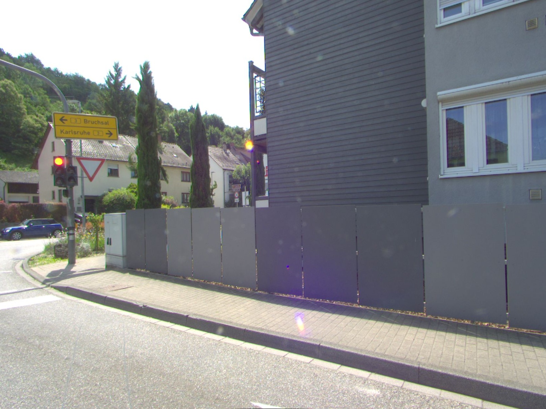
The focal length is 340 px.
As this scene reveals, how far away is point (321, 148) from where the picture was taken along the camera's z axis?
28.6ft

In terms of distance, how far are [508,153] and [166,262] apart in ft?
22.8

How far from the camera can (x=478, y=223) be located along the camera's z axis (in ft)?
13.6

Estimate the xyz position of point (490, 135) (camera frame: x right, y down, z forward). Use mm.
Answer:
(3849, -1178, 5989)

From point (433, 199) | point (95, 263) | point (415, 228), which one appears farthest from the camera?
point (95, 263)

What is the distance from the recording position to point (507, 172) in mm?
5579

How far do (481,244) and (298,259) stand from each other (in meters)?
2.53

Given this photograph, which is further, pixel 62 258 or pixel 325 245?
pixel 62 258

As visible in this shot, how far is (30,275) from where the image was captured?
8.27 meters

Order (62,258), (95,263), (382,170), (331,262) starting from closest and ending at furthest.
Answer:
(331,262) → (382,170) → (95,263) → (62,258)

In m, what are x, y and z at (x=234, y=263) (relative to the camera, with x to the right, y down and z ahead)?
(-0.70, 1.05, 6.15)

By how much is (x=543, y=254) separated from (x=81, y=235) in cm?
1488

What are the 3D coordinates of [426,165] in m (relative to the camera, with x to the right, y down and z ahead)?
(3.34, -0.81, 7.36)

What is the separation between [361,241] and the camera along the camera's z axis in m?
4.89

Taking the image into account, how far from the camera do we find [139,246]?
8.09 m

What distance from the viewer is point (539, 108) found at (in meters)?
5.66

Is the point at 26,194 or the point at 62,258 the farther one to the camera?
the point at 26,194

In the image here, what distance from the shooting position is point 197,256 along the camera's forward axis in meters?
6.79

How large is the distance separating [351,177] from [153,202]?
18.8ft

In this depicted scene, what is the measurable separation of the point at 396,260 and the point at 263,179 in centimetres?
1096

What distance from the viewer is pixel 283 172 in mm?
9362

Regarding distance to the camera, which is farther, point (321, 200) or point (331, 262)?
point (321, 200)

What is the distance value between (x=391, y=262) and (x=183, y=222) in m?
4.33
